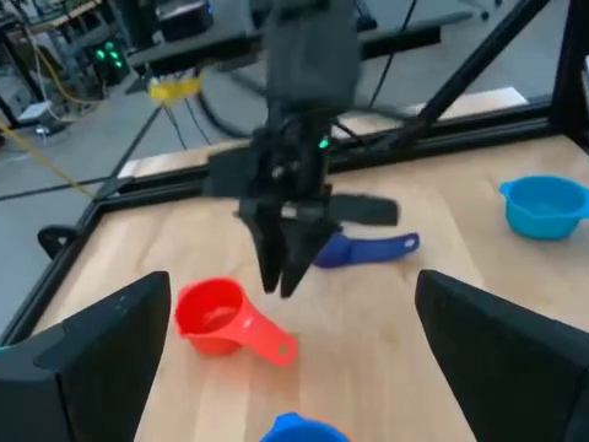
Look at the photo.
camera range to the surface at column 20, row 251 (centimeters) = 223.2
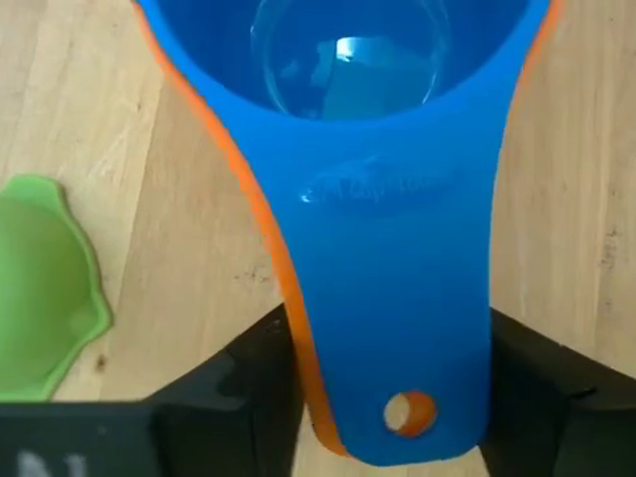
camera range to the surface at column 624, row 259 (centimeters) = 11.6
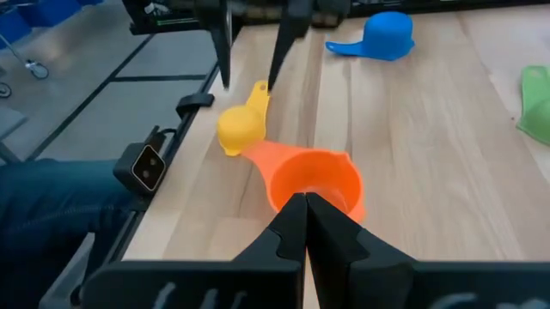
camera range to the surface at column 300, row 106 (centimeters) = 39.6
